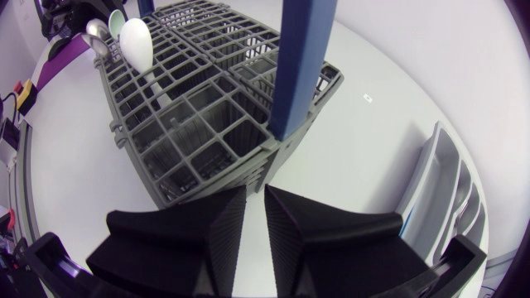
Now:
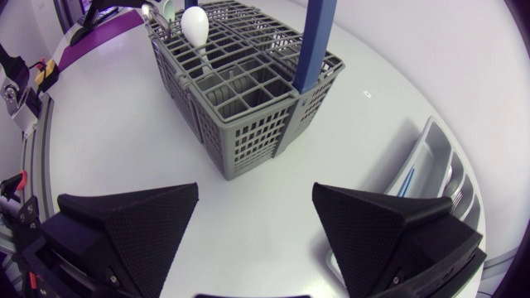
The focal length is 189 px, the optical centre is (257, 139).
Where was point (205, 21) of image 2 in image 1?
[148, 38]
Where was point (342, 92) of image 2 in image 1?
[339, 97]
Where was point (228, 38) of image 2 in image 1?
[180, 54]
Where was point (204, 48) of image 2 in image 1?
[150, 73]
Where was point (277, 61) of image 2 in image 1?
[245, 86]
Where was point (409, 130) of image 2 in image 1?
[414, 136]
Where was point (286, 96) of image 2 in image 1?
[258, 151]
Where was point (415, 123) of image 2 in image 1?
[420, 127]
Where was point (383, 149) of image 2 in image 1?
[388, 164]
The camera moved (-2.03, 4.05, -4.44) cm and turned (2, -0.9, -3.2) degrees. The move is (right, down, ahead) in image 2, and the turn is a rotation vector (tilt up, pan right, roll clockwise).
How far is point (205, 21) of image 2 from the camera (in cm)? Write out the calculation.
Same point in image 1: (148, 38)
Lens distortion: too large to triangulate
Depth ≈ 14.9 cm
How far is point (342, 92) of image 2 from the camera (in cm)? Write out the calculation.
Same point in image 1: (339, 97)
Lens distortion: too large to triangulate
Depth ≈ 33.1 cm
